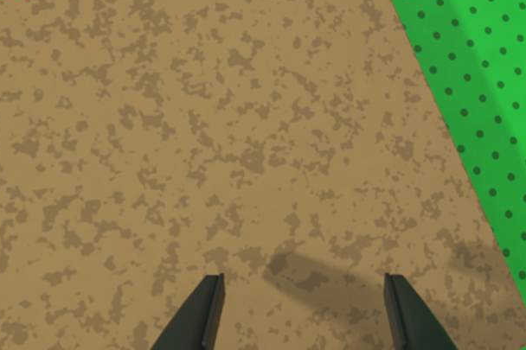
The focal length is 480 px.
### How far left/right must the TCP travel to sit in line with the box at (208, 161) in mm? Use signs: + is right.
-26

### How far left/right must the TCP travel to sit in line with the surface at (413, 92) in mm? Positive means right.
+33

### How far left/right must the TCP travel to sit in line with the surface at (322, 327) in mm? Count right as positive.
+5

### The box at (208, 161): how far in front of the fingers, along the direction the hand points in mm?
26

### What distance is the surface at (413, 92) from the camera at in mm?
147

